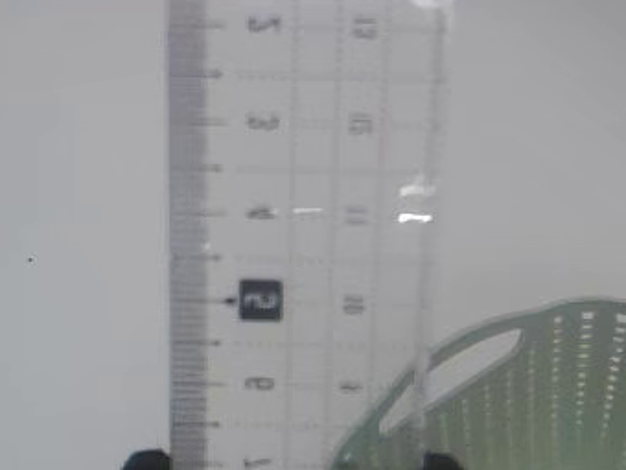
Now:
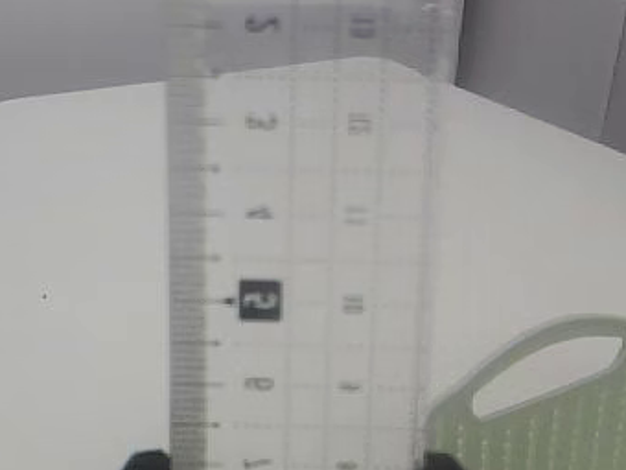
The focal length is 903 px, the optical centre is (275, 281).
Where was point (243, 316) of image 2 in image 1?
moved
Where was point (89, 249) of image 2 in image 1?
[70, 195]
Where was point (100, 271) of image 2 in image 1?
[82, 222]
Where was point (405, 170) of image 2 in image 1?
moved
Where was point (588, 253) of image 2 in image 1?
[551, 122]
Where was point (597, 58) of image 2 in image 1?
out of view
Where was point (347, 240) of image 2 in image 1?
moved
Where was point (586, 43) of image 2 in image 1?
out of view
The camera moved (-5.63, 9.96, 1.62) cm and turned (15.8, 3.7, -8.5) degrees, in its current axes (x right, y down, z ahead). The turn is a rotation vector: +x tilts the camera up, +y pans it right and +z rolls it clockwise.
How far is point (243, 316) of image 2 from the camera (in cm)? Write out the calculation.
Match in image 1: it moved, so can't triangulate
Depth by eye ≈ 10.9 cm
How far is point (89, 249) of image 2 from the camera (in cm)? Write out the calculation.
Match in image 1: (70, 195)
Lens distortion: small
Corrected for the turn = (70, 195) rotated by (-15.8, -3.7, 8.5) degrees = (2, 411)
Parallax in y = 411 - 249 = 162 px
Pixels from centre = 411 - 281 = 130 px
Depth = (focal length * move down - pixels from centre * move ahead) / parallax = (903 * 9.96 - 130 * 1.62) / 162 = (8993.88 - 210.6) / 162 = 8783.28 / 162 = 54.2 cm
